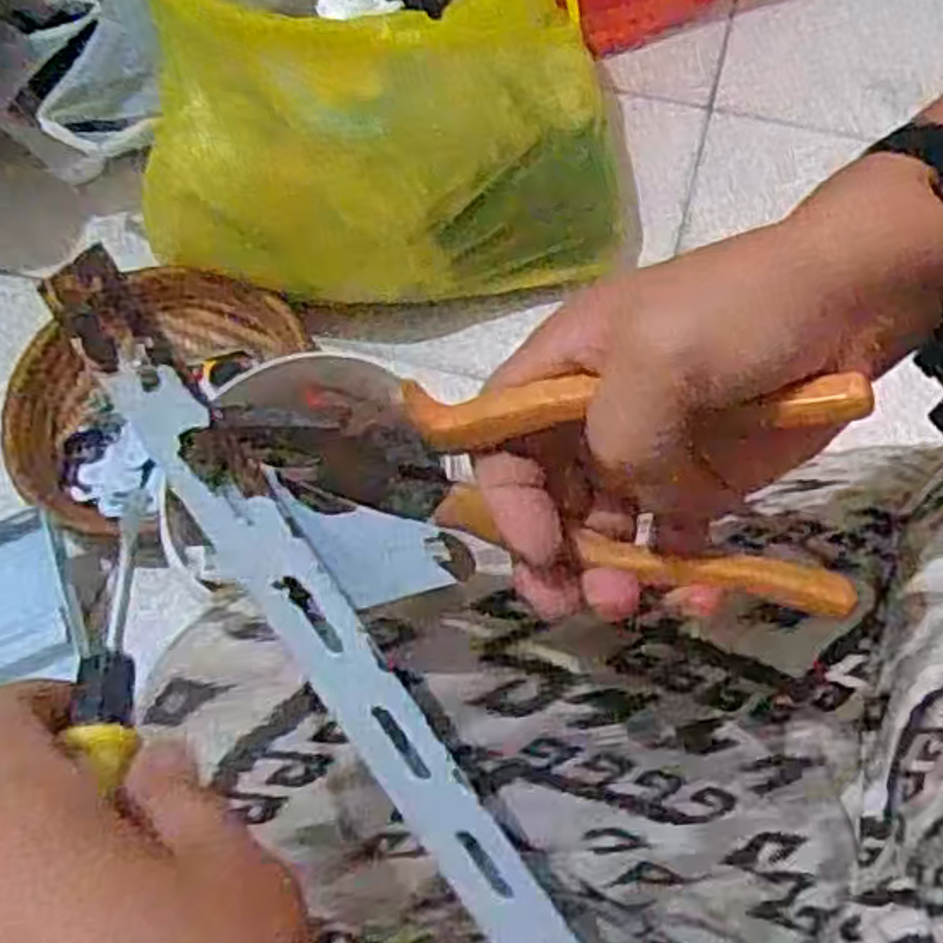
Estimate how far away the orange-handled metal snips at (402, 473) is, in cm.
29.6
